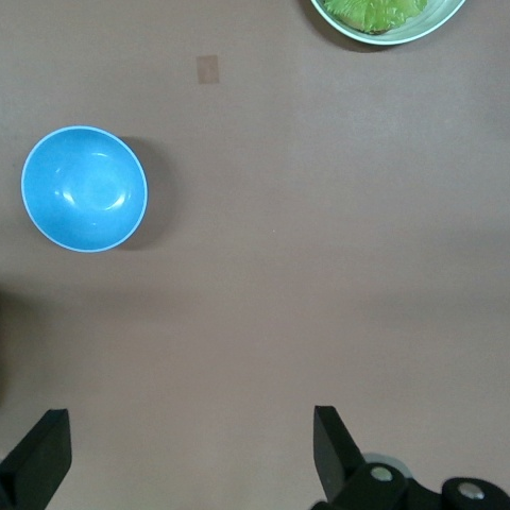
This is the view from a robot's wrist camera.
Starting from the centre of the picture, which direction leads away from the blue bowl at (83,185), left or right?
Right
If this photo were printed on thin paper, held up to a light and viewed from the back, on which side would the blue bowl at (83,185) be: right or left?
Right
